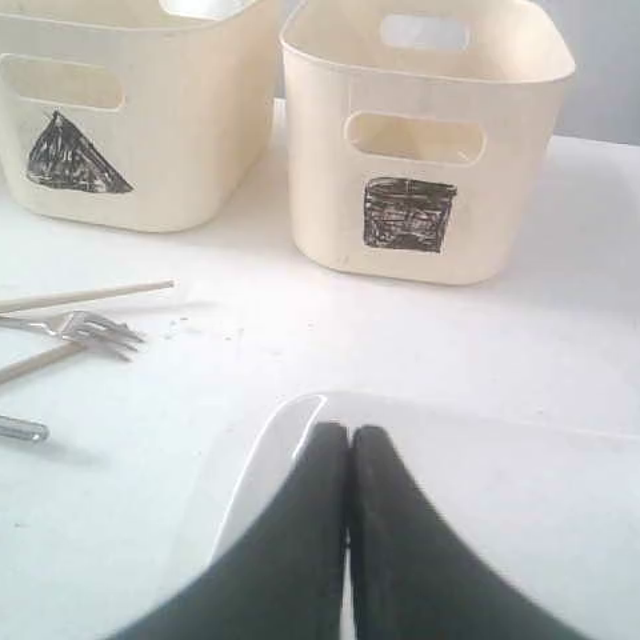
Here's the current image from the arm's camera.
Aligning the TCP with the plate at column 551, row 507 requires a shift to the right.
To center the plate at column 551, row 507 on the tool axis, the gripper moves 10 centimeters to the right and 14 centimeters down.
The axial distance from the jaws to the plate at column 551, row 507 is 16 centimeters.
